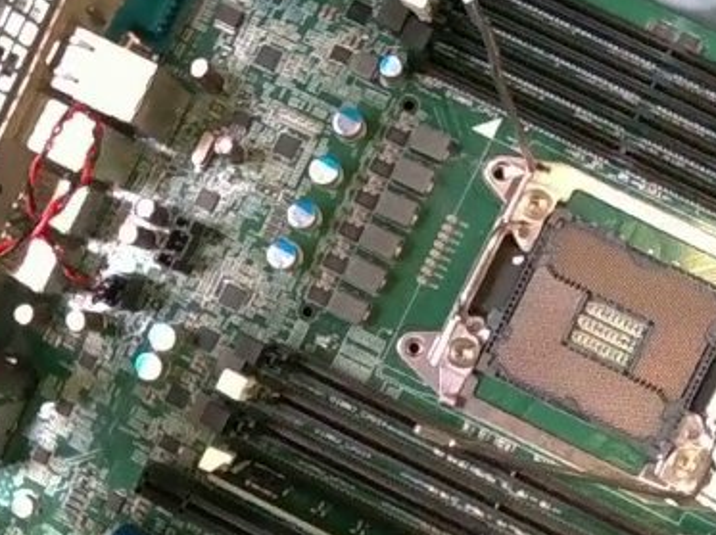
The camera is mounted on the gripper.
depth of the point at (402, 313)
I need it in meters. The camera is 0.218 meters from the point at (402, 313).
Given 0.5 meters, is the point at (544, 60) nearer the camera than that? yes
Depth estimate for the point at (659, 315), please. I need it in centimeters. Estimated at 20.9 centimeters.
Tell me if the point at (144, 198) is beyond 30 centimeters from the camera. no
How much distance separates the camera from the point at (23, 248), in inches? 8.5 inches or so.
